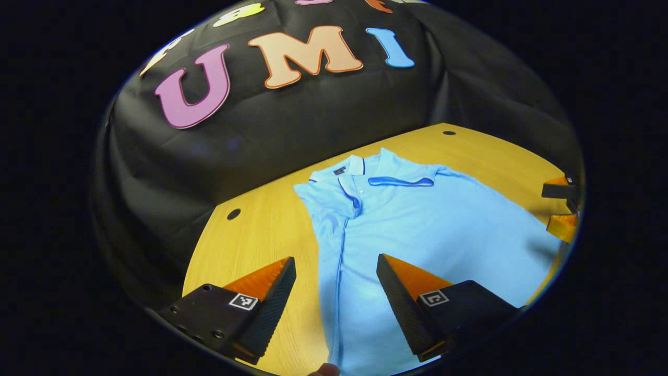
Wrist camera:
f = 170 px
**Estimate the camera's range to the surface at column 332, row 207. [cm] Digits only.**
32.8

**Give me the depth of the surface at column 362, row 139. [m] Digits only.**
0.574

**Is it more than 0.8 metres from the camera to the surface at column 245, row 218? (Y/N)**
N

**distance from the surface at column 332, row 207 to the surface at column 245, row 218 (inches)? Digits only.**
9.5

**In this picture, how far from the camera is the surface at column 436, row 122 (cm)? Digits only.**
58.3

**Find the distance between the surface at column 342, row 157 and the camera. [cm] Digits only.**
55.5

